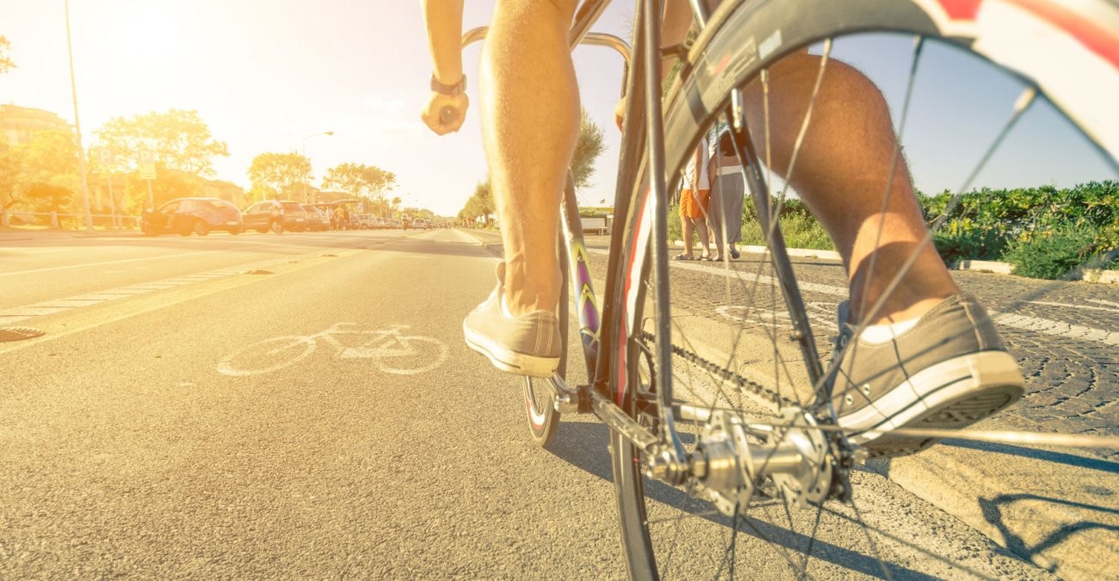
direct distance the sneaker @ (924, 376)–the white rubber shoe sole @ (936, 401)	3.5cm
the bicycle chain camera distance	113.8cm
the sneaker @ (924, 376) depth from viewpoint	87.3cm
